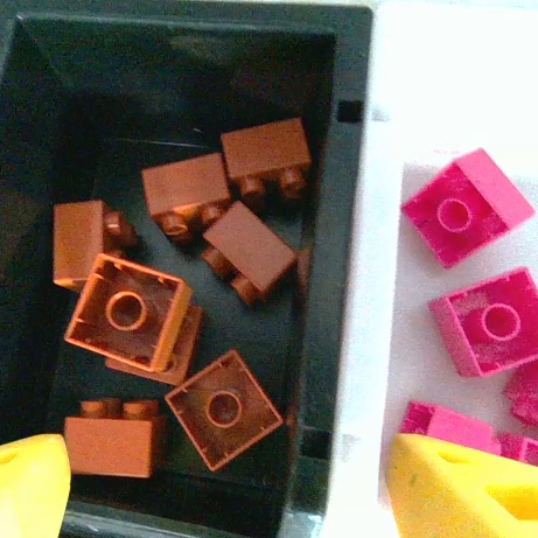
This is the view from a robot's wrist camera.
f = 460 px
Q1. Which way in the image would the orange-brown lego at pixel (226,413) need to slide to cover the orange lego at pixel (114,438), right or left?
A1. left

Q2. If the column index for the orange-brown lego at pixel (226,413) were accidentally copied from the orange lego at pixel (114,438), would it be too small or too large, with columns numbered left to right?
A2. too small

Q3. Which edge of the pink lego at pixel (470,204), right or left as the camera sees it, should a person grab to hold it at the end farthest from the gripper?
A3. right

